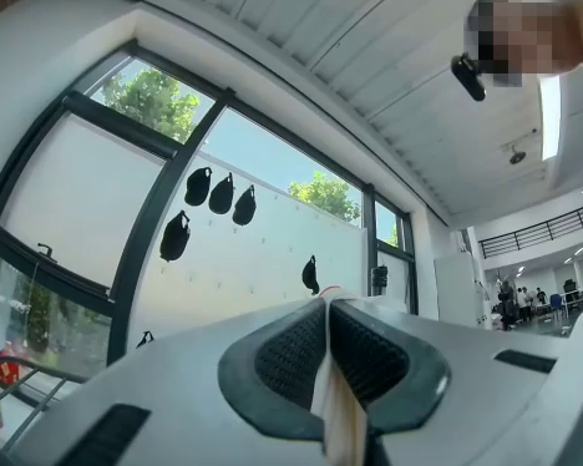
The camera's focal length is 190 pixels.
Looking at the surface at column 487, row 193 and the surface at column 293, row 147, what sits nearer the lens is the surface at column 293, row 147.
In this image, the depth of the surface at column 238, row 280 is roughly 3.5 ft.
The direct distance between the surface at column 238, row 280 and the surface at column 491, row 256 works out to 27.0 ft.
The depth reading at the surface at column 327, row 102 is 4.2 ft.
